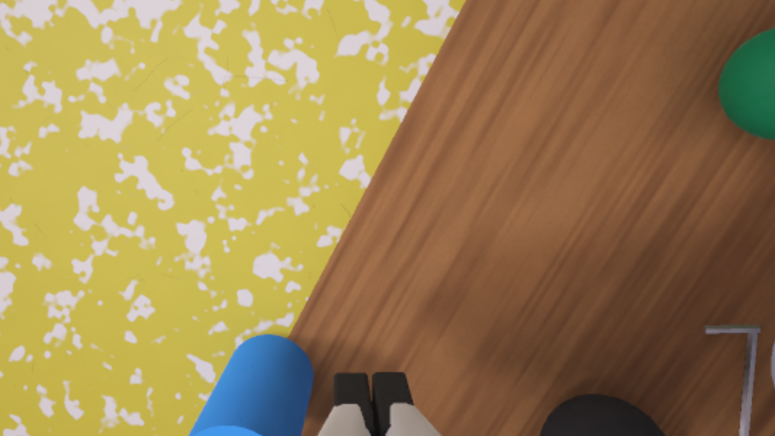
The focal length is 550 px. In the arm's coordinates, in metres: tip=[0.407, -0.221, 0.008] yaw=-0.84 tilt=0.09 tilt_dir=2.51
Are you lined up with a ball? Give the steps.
Ball: pixel (762, 85)
Where the gripper would land: (372, 300)
Error right in the picture ≈ 0.110 m
Error up in the picture ≈ 0.079 m
Picture right, in the arm's axes = (cos(yaw), sin(yaw)) = (cos(-0.84), sin(-0.84)) = (0.667, -0.745)
Picture up, in the arm's axes = (-sin(yaw), cos(yaw)) = (0.745, 0.667)
Move = error right × picture right + error up × picture up = 0.110 × (0.667, -0.745) + 0.079 × (0.745, 0.667) = (0.132, -0.029) m
Goal = tip + move = (0.407, -0.221) + (0.132, -0.029) = (0.539, -0.250) m
Length of the move = √(0.132² + (-0.029)²) = 0.135 m
Lined up (within 0.02 m)? 0.135 ≥ 0.02, so no
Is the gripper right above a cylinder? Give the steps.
Cylinder: pixel (258, 398)
Where the gripper would land: (372, 300)
Error right in the picture ≈ -0.035 m
Error up in the picture ≈ -0.016 m
Picture right, in the arm's axes = (cos(yaw), sin(yaw)) = (cos(-0.84), sin(-0.84)) = (0.667, -0.745)
Picture up, in the arm's axes = (-sin(yaw), cos(yaw)) = (0.745, 0.667)
Move = error right × picture right + error up × picture up = -0.035 × (0.667, -0.745) + (-0.016) × (0.745, 0.667) = (-0.035, 0.015) m
Goal = tip + move = (0.407, -0.221) + (-0.035, 0.015) = (0.372, -0.206) m
Length of the move = √((-0.035)² + 0.015²) = 0.038 m
Lined up (within 0.02 m)? 0.038 ≥ 0.02, so no
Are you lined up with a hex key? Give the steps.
Hex key: pixel (748, 372)
Where the gripper would land: (372, 300)
Error right in the picture ≈ 0.134 m
Error up in the picture ≈ -0.022 m
Picture right, in the arm's axes = (cos(yaw), sin(yaw)) = (cos(-0.84), sin(-0.84)) = (0.667, -0.745)
Picture up, in the arm's axes = (-sin(yaw), cos(yaw)) = (0.745, 0.667)
Move = error right × picture right + error up × picture up = 0.134 × (0.667, -0.745) + (-0.022) × (0.745, 0.667) = (0.073, -0.115) m
Goal = tip + move = (0.407, -0.221) + (0.073, -0.115) = (0.480, -0.336) m
Length of the move = √(0.073² + (-0.115)²) = 0.136 m
Lined up (within 0.02 m)? 0.136 ≥ 0.02, so no
